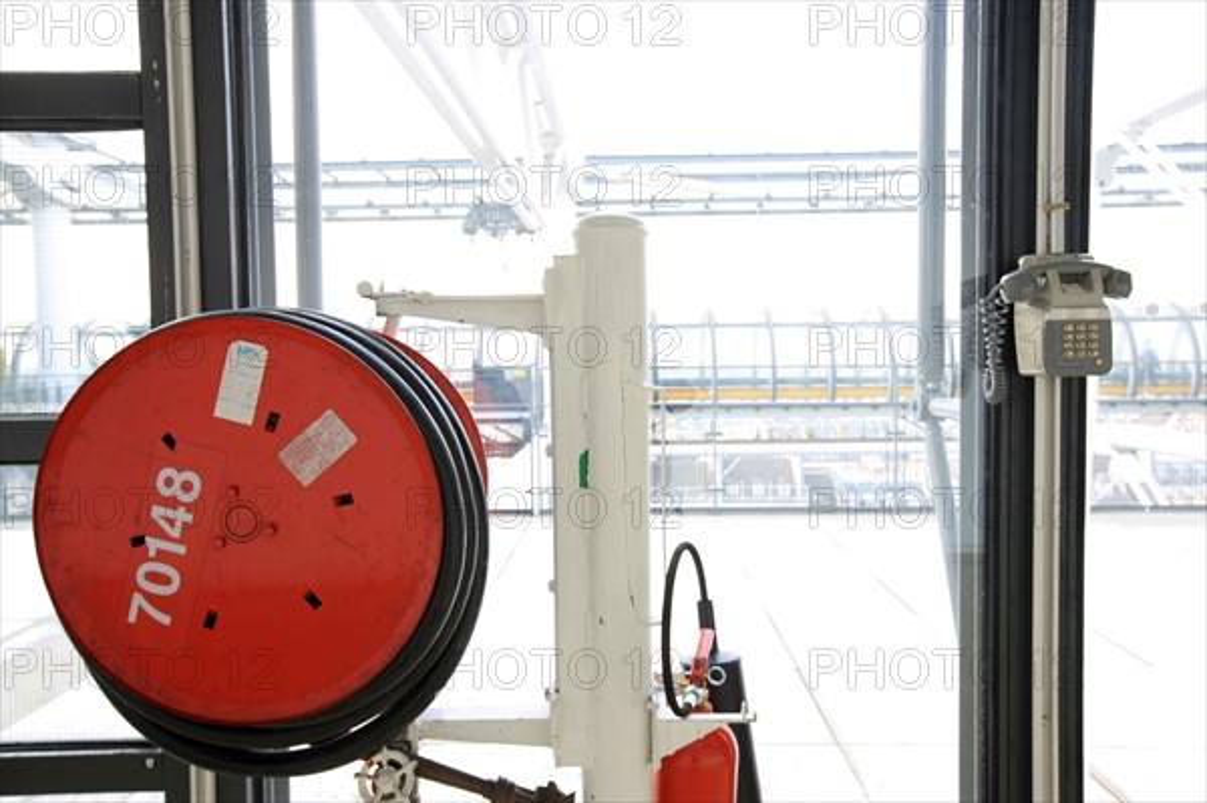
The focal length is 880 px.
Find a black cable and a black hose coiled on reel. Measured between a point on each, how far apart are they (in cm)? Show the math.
Black cable: pixel (666, 620), depth ≈ 141.5 cm
Black hose coiled on reel: pixel (423, 645), depth ≈ 114.5 cm
Offset in the image plane ≈ 34.0 cm
Depth offset = 141.5 − 114.5 = 27.0 cm
Total distance = √(offset in the image plane² + depth offset²) = √(34.0² + 27.0²) = 43.4 cm
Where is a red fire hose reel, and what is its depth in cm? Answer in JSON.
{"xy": [264, 536], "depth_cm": 112.0}
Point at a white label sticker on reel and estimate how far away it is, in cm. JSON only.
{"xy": [240, 383], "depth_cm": 113.2}
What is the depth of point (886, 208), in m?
1.81
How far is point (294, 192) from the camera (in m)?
1.73
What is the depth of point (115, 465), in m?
1.14
